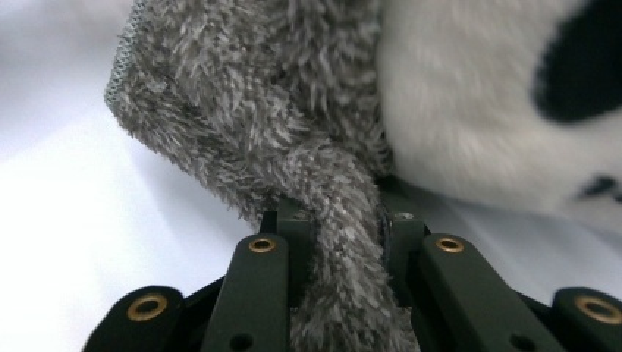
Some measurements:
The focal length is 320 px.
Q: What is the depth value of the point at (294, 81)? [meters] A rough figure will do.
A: 0.09 m
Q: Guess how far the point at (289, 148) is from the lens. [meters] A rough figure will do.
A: 0.09 m
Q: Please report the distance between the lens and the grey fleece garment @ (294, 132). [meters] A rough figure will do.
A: 0.09 m
